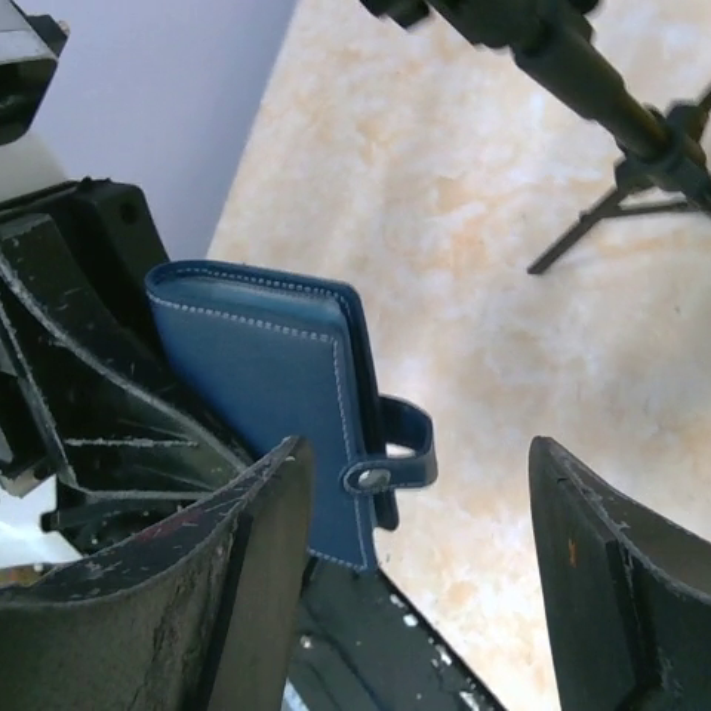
The Euclidean distance from the gripper fingertips to the wallet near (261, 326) is 6cm.
